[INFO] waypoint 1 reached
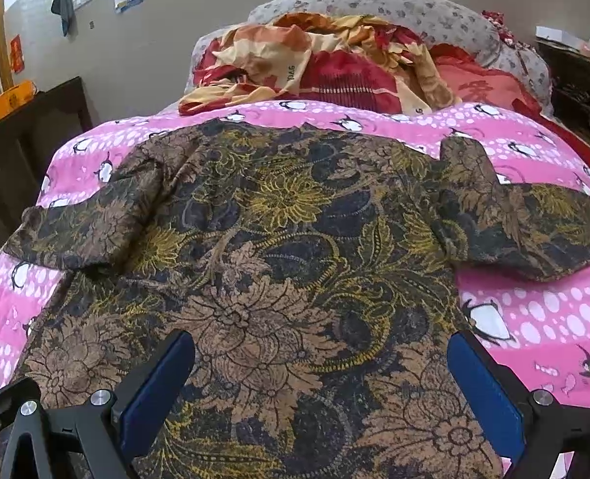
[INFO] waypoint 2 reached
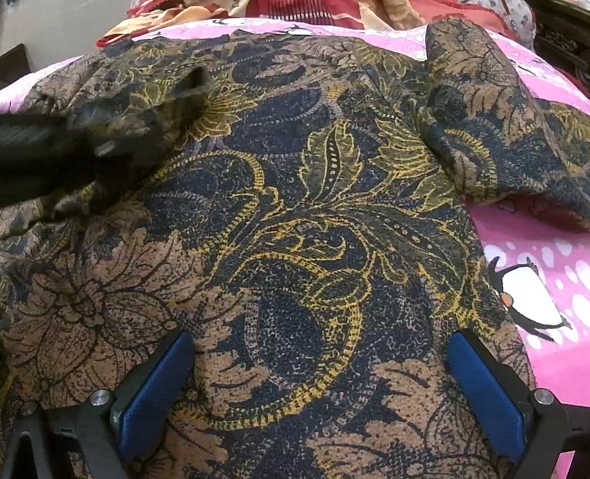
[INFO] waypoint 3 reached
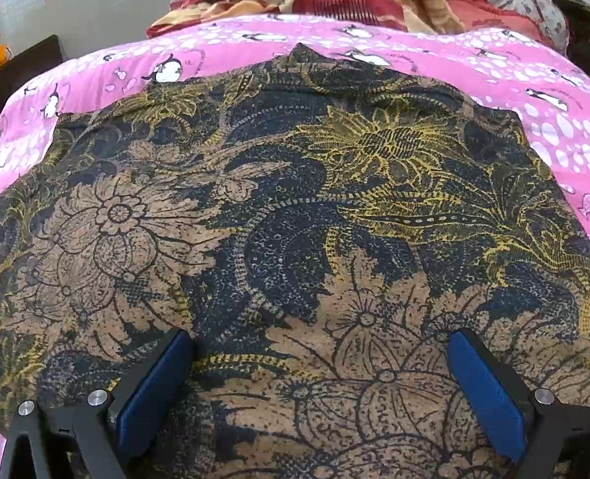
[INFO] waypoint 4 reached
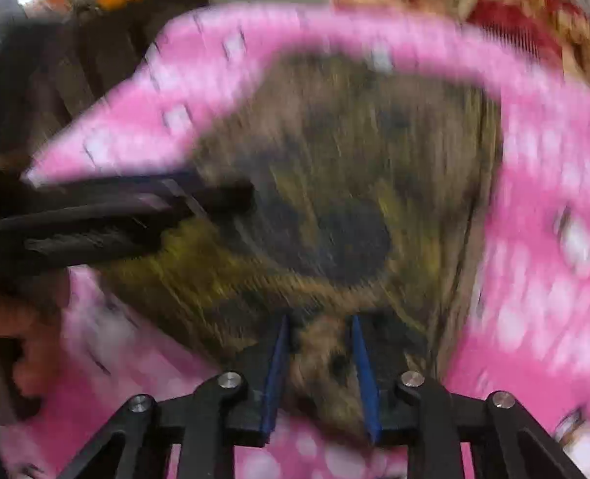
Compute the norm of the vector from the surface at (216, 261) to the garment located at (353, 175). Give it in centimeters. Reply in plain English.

Somewhere around 10 centimeters.

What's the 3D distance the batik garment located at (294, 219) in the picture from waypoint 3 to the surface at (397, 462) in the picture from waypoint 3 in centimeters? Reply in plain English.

Around 11 centimeters, point to point.

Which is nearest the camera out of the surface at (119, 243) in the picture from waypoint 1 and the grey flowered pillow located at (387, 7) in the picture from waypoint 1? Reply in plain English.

It looks like the surface at (119, 243) in the picture from waypoint 1 is nearer.

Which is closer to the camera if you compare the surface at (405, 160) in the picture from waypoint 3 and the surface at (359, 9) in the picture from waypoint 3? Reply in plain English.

Going with the surface at (405, 160) in the picture from waypoint 3.

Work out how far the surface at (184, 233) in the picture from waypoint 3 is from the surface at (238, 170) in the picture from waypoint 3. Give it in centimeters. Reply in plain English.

roughly 5 centimeters

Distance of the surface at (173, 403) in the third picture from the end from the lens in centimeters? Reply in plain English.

It's about 8 centimeters away.

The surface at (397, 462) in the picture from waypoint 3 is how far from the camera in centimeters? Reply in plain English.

The surface at (397, 462) in the picture from waypoint 3 sits about 7 centimeters away.

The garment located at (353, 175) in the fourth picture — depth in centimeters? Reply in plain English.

Looks like 18 centimeters.

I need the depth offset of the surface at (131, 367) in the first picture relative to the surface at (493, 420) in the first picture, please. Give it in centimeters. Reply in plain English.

The gap is 14 centimeters.

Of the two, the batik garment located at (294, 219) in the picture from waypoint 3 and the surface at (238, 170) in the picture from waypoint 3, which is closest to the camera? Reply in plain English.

Looks like the batik garment located at (294, 219) in the picture from waypoint 3.

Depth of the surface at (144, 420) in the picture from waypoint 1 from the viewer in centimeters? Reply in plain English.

Approximately 7 centimeters.

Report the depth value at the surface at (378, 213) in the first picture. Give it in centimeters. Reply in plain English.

Its depth is about 29 centimeters.

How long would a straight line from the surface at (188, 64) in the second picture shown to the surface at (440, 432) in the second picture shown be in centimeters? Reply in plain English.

They're about 28 centimeters apart.

